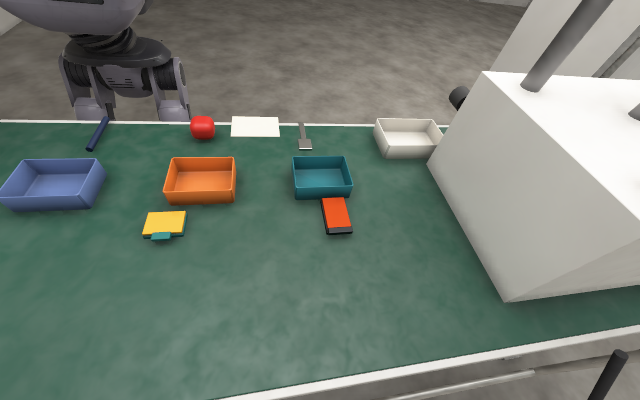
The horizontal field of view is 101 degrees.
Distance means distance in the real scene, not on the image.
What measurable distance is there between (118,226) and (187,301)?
214 millimetres

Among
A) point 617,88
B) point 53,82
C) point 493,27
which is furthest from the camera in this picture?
point 493,27

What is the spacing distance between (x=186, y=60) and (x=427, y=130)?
2684 mm

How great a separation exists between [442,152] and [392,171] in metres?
0.129

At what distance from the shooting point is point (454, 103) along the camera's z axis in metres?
0.611

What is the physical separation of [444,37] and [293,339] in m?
4.816

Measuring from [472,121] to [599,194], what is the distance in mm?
268

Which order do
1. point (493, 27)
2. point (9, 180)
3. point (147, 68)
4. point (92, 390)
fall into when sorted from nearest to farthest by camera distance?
point (92, 390) → point (9, 180) → point (147, 68) → point (493, 27)

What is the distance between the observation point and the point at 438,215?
621 millimetres

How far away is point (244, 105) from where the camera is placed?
224.4 cm

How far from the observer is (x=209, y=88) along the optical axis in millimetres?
2337

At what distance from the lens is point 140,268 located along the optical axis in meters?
0.460

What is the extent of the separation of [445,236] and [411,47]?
12.343 feet

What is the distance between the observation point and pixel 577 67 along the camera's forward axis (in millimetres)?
1044

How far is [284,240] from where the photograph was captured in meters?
0.529

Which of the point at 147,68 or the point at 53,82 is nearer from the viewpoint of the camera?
the point at 147,68

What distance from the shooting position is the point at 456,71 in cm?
323.2

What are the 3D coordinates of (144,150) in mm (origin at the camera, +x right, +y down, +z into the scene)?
(-422, -119, 634)

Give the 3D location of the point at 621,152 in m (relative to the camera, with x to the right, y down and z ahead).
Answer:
(0.460, -0.072, 0.402)

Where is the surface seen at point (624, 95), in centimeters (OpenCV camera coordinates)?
(62.8, -21.6, 54.3)

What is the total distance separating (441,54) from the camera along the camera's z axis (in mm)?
3515

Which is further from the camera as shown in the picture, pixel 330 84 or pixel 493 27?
pixel 493 27

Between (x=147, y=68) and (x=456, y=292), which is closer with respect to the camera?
(x=456, y=292)
